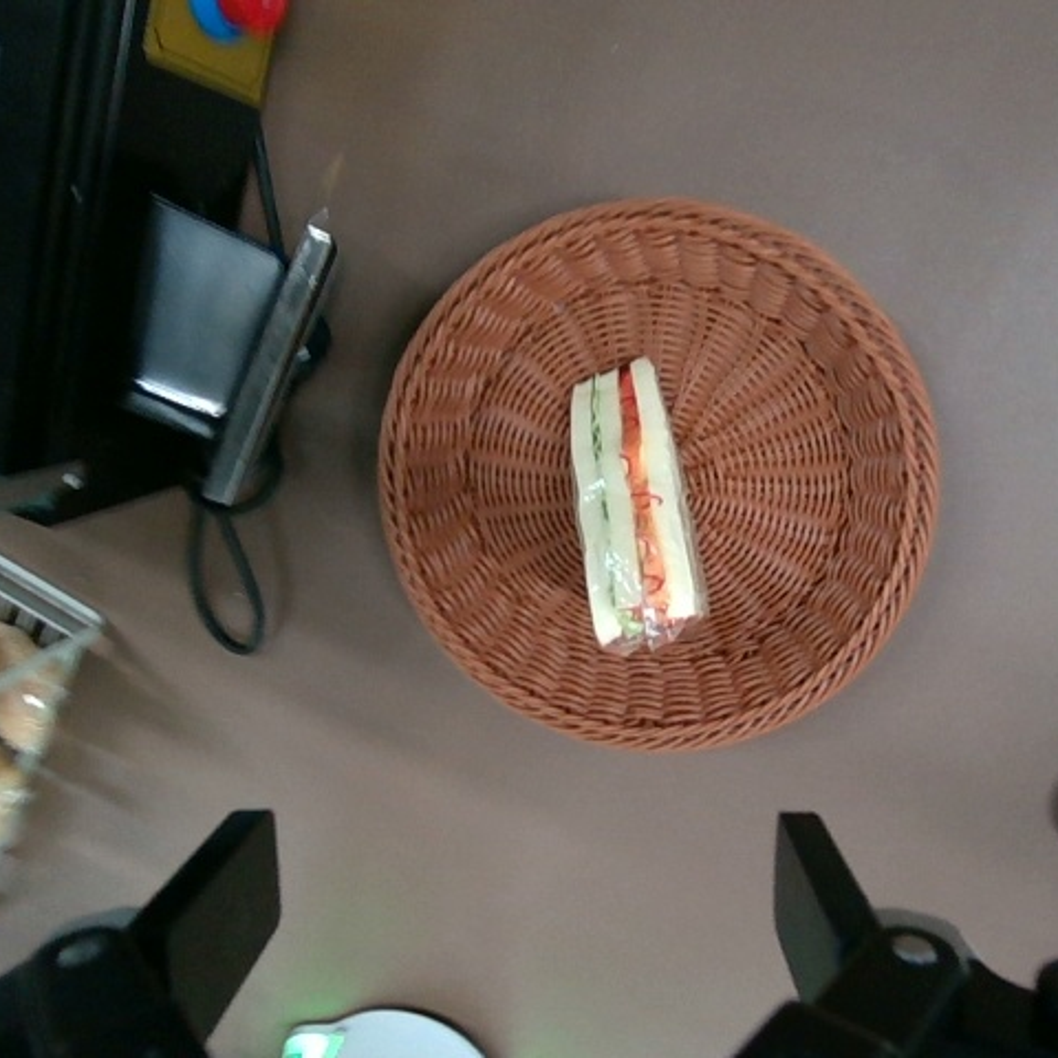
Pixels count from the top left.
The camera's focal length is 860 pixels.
**For my lab report, what is the width of the basket?**
291 millimetres.

**Compute the depth of the basket in camera coordinates.**
464 millimetres.

